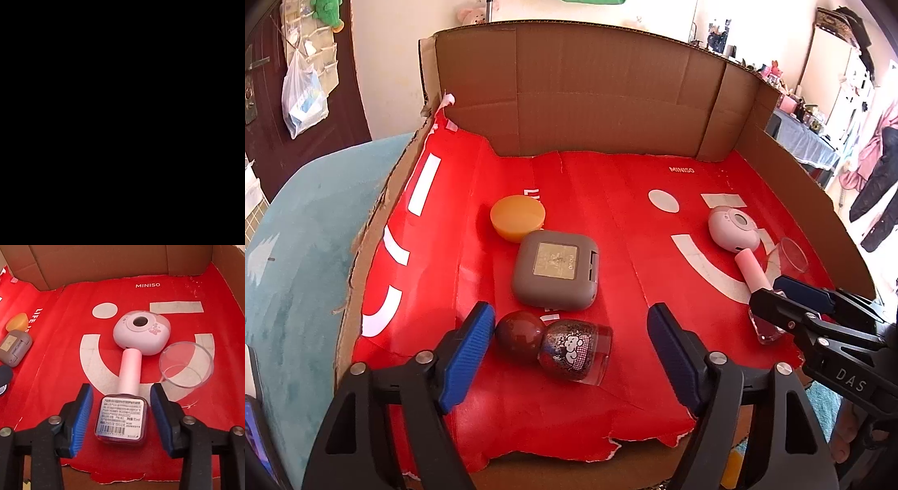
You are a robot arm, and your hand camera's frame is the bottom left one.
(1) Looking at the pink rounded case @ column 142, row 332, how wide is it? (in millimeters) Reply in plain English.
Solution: Somewhere near 51 mm.
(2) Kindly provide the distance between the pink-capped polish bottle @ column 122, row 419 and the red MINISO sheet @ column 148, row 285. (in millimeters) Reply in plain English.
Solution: 188 mm or so.
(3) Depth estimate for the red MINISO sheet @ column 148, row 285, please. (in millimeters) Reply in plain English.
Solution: Looks like 233 mm.
